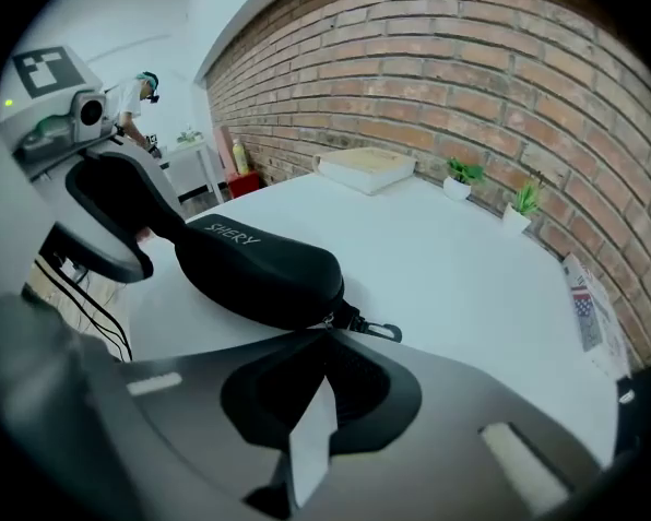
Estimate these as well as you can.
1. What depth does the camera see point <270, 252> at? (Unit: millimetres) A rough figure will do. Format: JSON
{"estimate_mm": 118}
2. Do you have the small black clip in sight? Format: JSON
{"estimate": true}
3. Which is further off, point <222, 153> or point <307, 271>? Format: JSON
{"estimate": "point <222, 153>"}
